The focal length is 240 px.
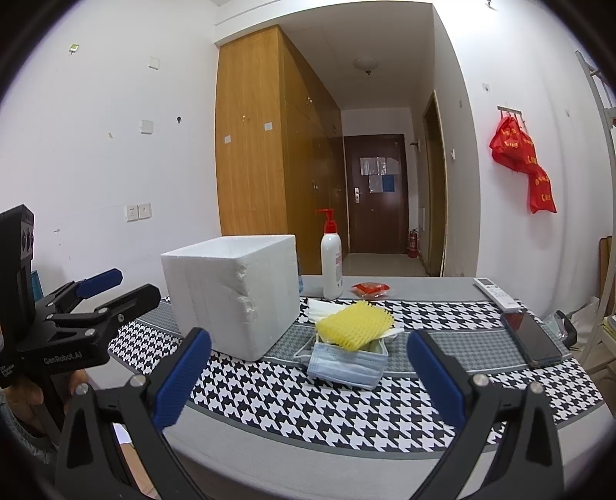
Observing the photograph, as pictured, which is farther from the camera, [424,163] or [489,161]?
[424,163]

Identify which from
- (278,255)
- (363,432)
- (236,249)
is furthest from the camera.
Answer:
(236,249)

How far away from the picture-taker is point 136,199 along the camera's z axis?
41.32 inches

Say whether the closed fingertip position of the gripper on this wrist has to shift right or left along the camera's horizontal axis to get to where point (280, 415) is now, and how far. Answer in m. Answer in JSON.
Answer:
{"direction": "left", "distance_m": 0.033}

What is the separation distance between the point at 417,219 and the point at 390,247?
0.68 metres

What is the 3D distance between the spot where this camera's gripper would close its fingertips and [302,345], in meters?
0.25

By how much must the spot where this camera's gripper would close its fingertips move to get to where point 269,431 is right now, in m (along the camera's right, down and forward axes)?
(-0.043, 0.144, 0.072)

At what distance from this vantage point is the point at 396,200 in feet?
12.03

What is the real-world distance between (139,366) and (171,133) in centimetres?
151.2

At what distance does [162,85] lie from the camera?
3.290 feet

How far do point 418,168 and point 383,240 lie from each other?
1378 millimetres

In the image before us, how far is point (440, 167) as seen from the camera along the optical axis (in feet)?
7.57

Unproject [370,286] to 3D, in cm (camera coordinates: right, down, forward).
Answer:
(14.1, 5.6, 52.5)

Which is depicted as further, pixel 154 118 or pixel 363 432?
pixel 154 118

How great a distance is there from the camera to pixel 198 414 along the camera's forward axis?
0.22 metres

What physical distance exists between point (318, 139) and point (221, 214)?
1.33 metres

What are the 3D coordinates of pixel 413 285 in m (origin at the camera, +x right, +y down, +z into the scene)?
(0.270, 0.062, 0.563)

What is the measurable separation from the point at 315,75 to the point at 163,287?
2.73 m

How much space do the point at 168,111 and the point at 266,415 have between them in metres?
1.73

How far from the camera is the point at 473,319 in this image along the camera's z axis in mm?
366

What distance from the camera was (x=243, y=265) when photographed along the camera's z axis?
0.944 feet

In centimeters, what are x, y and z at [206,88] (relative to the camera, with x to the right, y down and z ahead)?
(-82.4, -139.7, 138.7)

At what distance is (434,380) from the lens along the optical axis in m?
0.08

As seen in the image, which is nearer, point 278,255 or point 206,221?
point 278,255

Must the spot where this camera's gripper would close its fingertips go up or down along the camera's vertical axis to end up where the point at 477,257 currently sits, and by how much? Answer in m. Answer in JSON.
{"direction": "up", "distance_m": 0.065}

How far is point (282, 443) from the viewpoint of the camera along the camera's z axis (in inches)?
7.29

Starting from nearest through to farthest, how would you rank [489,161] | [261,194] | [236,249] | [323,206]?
[236,249] → [489,161] → [261,194] → [323,206]
